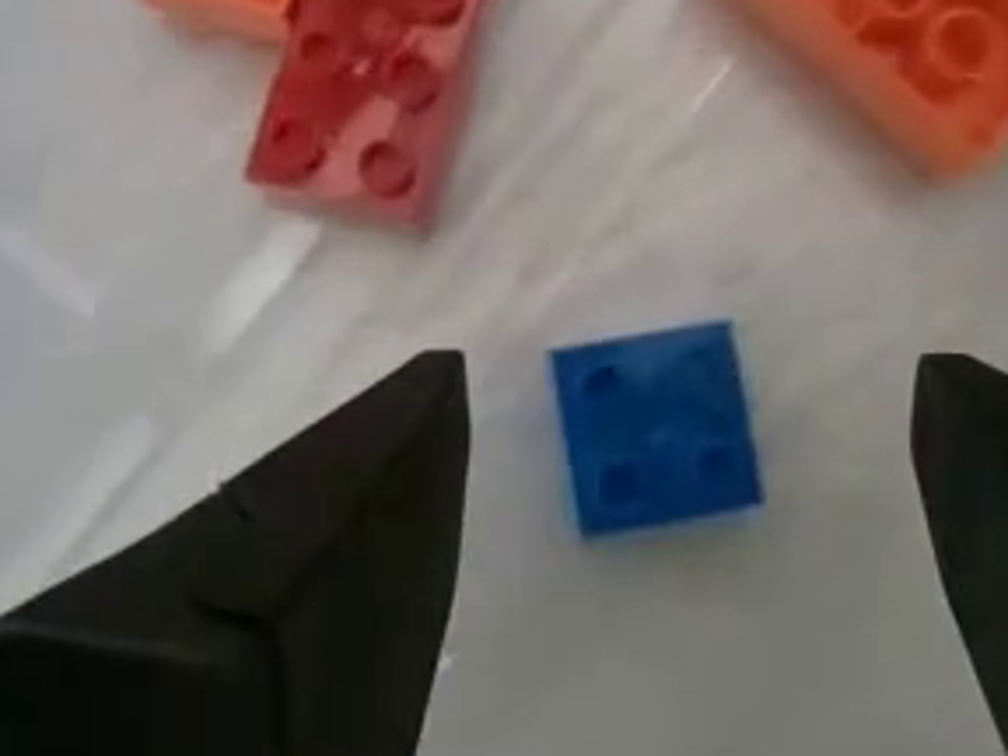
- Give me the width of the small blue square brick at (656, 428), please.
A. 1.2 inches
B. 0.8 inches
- A
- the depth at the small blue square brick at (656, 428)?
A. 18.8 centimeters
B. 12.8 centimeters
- A
